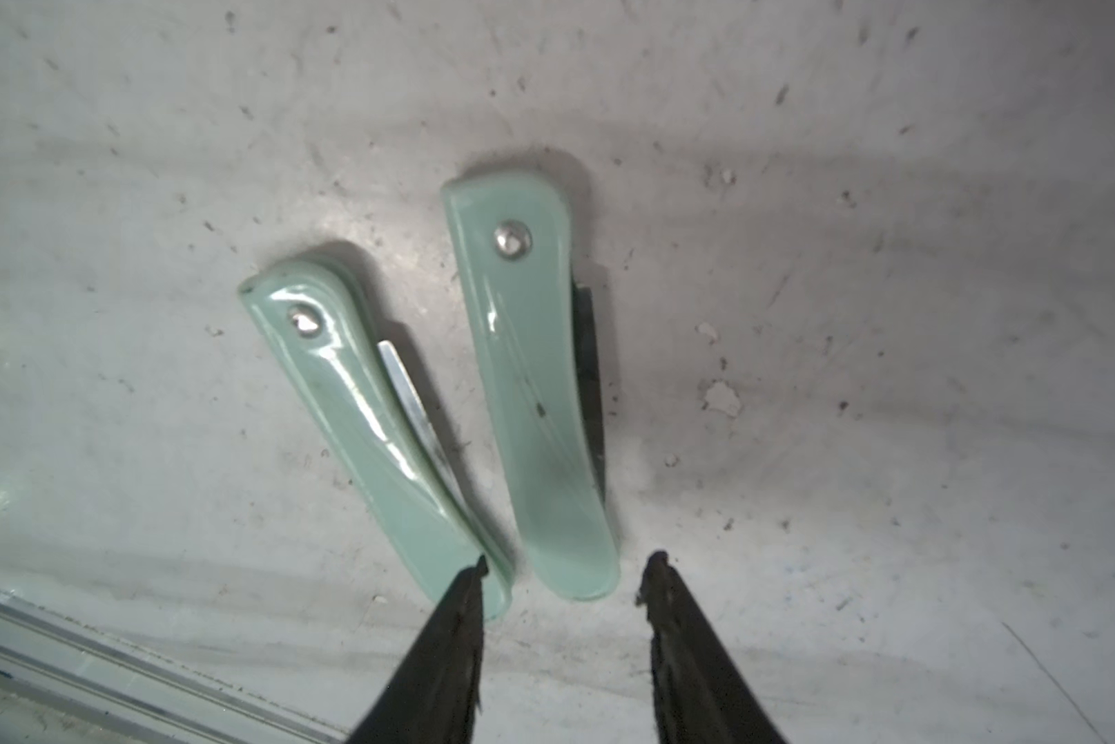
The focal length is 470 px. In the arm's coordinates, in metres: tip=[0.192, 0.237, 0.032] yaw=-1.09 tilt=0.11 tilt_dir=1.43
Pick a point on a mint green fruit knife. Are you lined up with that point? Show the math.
Mint green fruit knife: at (305, 302)
Going straight down, the gripper lands at: (576, 536)
Offset right in the picture ≈ -0.054 m
Offset up in the picture ≈ 0.052 m
Picture right, in the arm's axes = (cos(yaw), sin(yaw)) = (cos(-1.09), sin(-1.09)) = (0.462, -0.887)
Picture up, in the arm's axes = (-sin(yaw), cos(yaw)) = (0.887, 0.462)
Move = offset right · picture right + offset up · picture up = -0.054 · (0.462, -0.887) + 0.052 · (0.887, 0.462) = (0.021, 0.072) m
Target = tip + move = (0.192, 0.237) + (0.021, 0.072) = (0.213, 0.309) m
Distance to move = √(0.021² + 0.072²) = 0.075 m
Lined up (within 0.02 m)? 0.075 ≥ 0.02, so no
